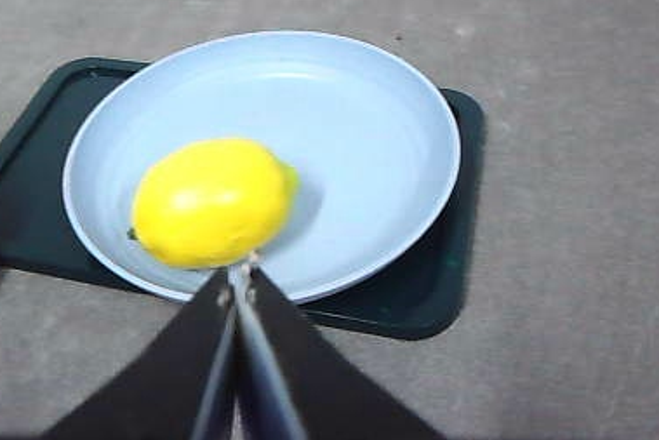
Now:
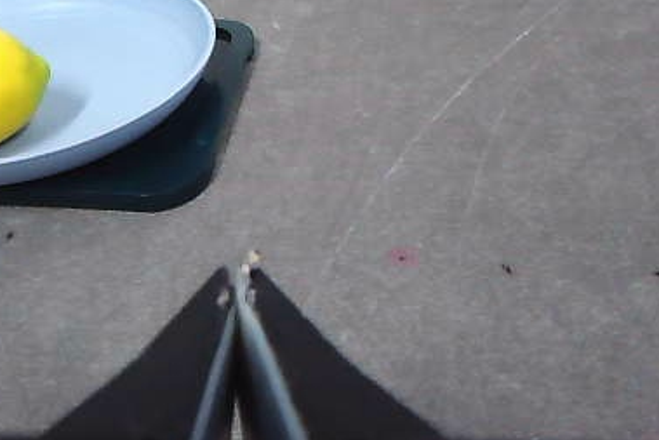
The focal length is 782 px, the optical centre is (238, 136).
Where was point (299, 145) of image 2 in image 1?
[550, 266]
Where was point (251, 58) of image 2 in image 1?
[480, 139]
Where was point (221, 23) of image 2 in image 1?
[447, 95]
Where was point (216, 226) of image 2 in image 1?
[477, 367]
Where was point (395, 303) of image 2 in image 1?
out of view
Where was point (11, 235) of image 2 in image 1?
hidden
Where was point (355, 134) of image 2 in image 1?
[609, 258]
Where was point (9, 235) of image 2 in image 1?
hidden
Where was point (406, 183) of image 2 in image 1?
out of view
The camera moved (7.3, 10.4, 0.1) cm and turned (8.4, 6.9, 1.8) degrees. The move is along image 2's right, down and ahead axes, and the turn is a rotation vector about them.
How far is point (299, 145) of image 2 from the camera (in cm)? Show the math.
In image 1: (550, 266)
Lens distortion: small
Without the rotation = (550, 266) rotated by (-8.4, -6.9, -1.8) degrees = (459, 371)
Disparity in y = 371 - 145 = 226 px
Pixels from centre = 371 - 136 = 235 px
Depth = (focal length * move down - pixels from centre * move ahead) / disparity = (782 * 10.4 - 235 * 0.1) / 226 = (8132.8 - 23.5) / 226 = 8109.3 / 226 = 35.9 cm
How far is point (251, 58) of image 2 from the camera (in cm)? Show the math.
In image 1: (480, 139)
Lens distortion: small
Without the rotation = (480, 139) rotated by (-8.4, -6.9, -1.8) degrees = (384, 247)
Disparity in y = 247 - 58 = 189 px
Pixels from centre = 247 - 136 = 111 px
Depth = (focal length * move down - pixels from centre * move ahead) / disparity = (782 * 10.4 - 111 * 0.1) / 189 = (8132.8 - 11.1) / 189 = 8121.7 / 189 = 43.0 cm
